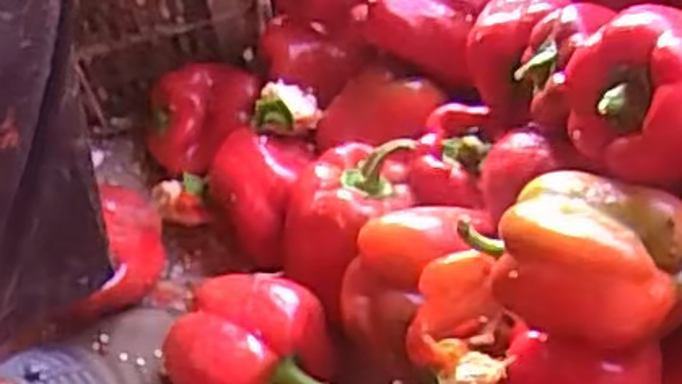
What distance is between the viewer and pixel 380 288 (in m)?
0.598

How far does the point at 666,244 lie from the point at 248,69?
394 mm

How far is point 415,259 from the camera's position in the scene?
57.8 cm

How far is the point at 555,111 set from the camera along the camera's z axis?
0.569 metres

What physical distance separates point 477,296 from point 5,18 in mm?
314

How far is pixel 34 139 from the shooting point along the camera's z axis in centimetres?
44.6

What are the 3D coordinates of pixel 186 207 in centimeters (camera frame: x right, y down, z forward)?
(-11.3, 1.1, 73.4)

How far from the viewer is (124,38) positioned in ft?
2.489

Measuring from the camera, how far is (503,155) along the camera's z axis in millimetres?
593

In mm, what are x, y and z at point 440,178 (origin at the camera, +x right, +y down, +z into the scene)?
(64, -9, 635)

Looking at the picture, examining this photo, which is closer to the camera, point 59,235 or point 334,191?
point 59,235

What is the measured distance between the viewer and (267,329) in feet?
1.976

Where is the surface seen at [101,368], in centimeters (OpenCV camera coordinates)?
(-15.6, 11.5, 65.5)

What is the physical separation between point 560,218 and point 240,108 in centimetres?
33.6

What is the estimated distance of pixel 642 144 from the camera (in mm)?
478

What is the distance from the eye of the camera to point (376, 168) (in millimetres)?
643

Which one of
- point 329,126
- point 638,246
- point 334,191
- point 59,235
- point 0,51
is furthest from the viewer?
point 329,126

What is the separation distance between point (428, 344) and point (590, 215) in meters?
0.127

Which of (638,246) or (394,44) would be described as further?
(394,44)

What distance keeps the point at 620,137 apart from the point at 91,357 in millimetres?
374

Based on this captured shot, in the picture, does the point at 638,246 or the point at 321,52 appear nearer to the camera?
the point at 638,246

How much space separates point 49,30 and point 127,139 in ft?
1.292

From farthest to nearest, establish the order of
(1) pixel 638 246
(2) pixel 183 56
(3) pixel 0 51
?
(2) pixel 183 56 > (1) pixel 638 246 > (3) pixel 0 51
